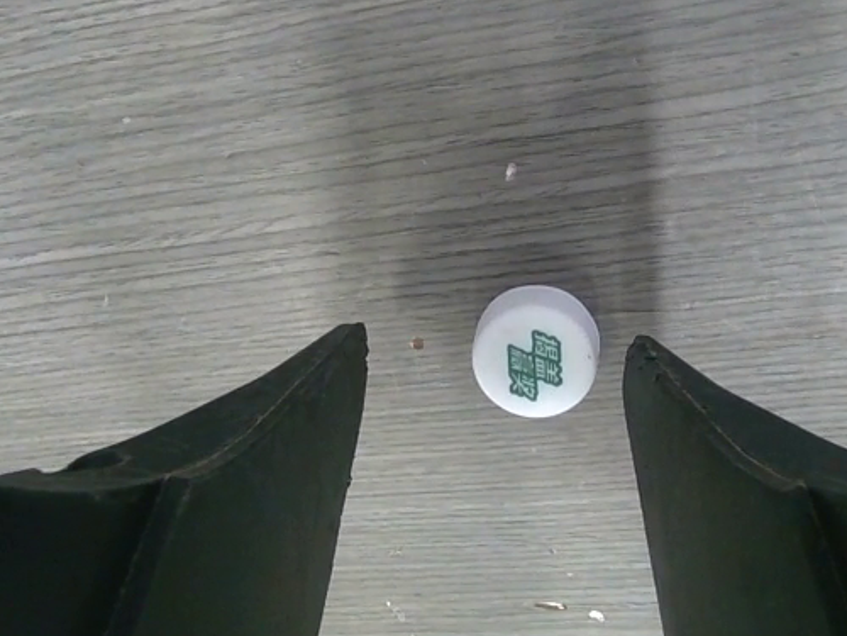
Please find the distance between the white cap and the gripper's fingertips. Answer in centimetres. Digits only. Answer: 1.1
